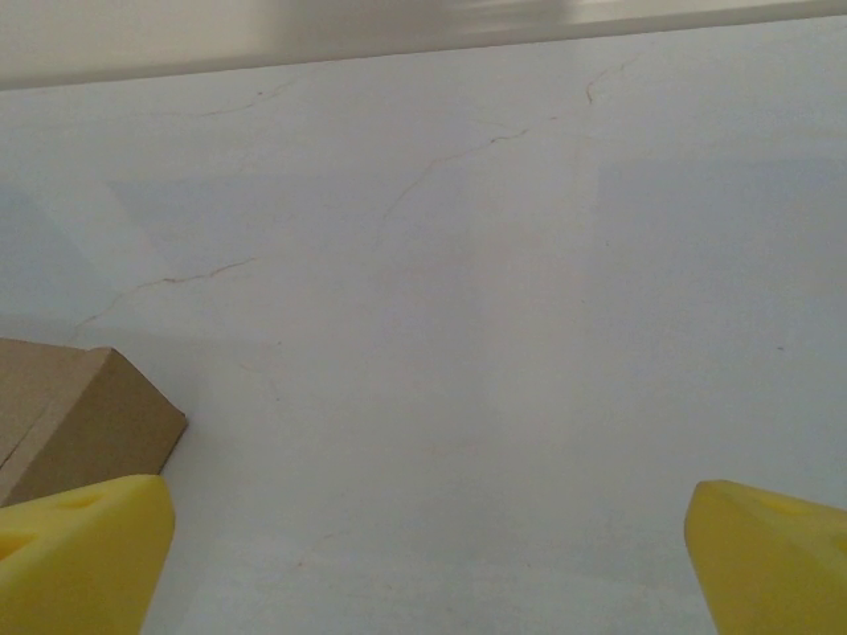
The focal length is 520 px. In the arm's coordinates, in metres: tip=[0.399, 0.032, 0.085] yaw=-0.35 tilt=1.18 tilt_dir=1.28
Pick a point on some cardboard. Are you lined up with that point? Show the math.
Cardboard: pixel (84, 420)
Spot straight below the gripper: (465, 598)
Error right in the image ≈ -0.115 m
Error up in the image ≈ 0.045 m
Image right, in the arm's axes = (cos(yaw), sin(yaw)) = (cos(-0.35), sin(-0.35)) = (0.939, -0.343)
Image up, in the arm's axes = (-sin(yaw), cos(yaw)) = (0.343, 0.939)
Move = error right × image right + error up × image up = -0.115 × (0.939, -0.343) + 0.045 × (0.343, 0.939) = (-0.093, 0.082) m
Goal = tip + move = (0.399, 0.032) + (-0.093, 0.082) = (0.306, 0.114) m
Length of the move = √((-0.093)² + 0.082²) = 0.124 m
Lined up (within 0.02 m)? 0.124 ≥ 0.02, so no
